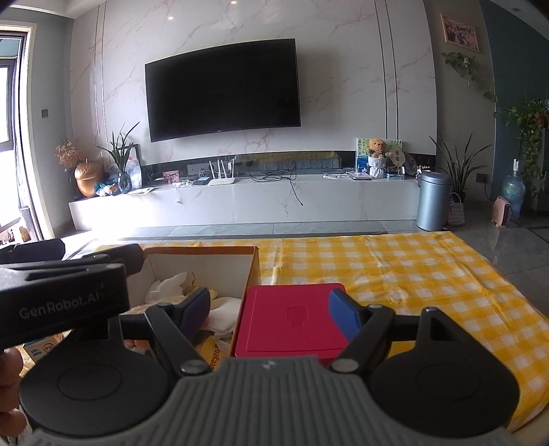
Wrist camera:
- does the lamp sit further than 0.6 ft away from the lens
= not visible
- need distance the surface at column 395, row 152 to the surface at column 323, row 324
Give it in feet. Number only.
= 6.1
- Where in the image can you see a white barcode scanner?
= not in view
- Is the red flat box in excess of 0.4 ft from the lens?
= yes
